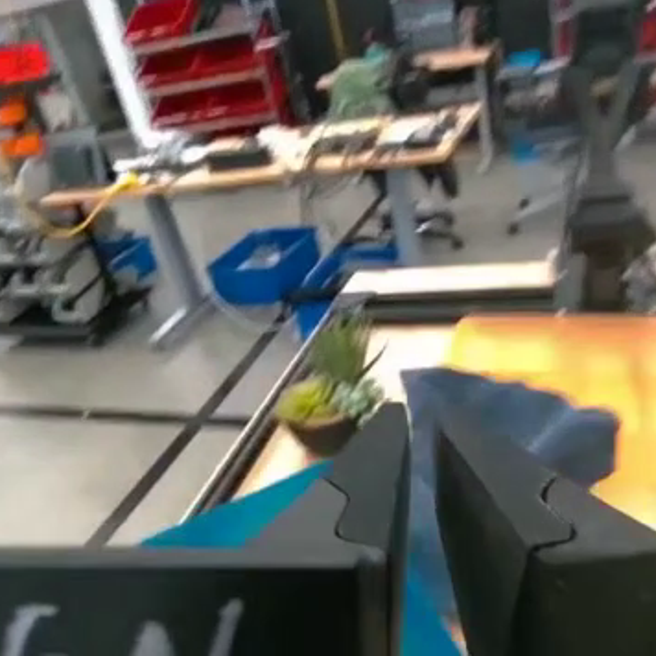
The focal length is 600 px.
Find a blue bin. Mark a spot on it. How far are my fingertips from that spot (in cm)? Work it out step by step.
Where the fingertips would meet: at (423, 434), depth ≈ 11.0 cm
Blue bin: at (246, 284), depth ≈ 308.6 cm
Forward = object depth - fingertip depth = 308.6 - 11.0 = 297.6 cm
Right of the fingertips ≈ -64.1 cm
Down from the fingertips ≈ -25.4 cm
Straight-line distance = √(forward² + right² + down²) = √(297.6² + (-64.1)² + (-25.4)²) = 305.5 cm
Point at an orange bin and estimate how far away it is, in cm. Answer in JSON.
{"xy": [627, 363], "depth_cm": 65.4}
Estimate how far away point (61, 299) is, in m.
3.025
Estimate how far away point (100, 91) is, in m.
5.171
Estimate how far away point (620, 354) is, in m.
0.659
